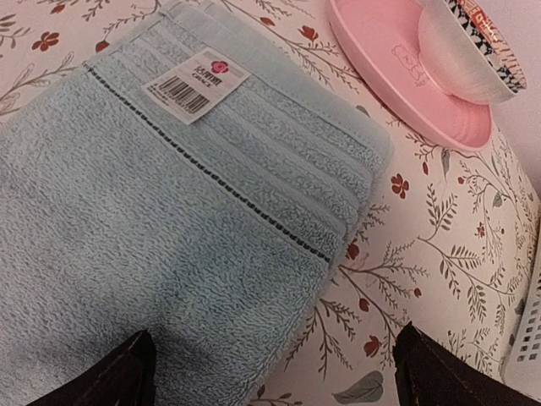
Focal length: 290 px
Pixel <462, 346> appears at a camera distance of 0.162 meters.
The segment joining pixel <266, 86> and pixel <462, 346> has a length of 0.223 meters.
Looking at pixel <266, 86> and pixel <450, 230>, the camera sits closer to pixel <266, 86>.
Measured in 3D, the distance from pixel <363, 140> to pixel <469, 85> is 0.125 meters.
